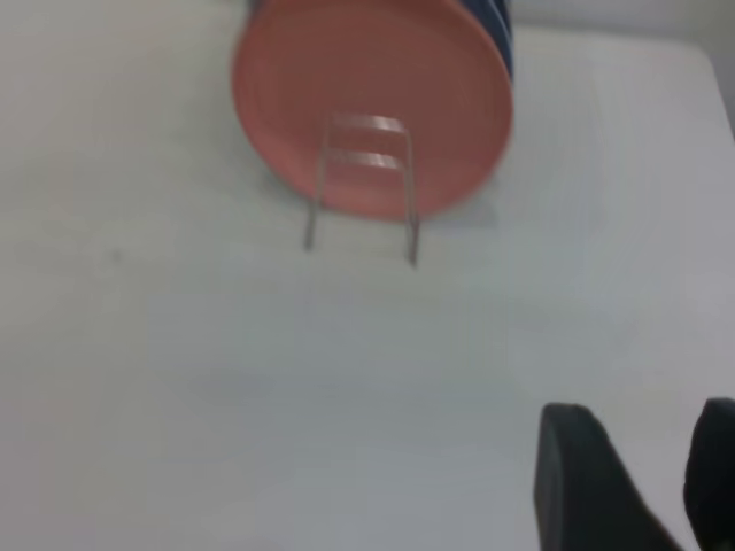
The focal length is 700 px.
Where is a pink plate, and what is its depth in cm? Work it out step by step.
Position in the image: (373, 80)
Edges: (237, 108), (511, 108)
Span in pixels = 511 - 237 = 274 px
Physical span ≈ 20.0 cm
Depth = focal length * physical span / span in pixels = 700 * 20.0 / 274 = 51.1 cm
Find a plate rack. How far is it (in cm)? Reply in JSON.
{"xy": [368, 160], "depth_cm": 55.4}
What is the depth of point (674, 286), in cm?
55.0
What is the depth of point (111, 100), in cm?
64.7
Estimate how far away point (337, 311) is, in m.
0.527
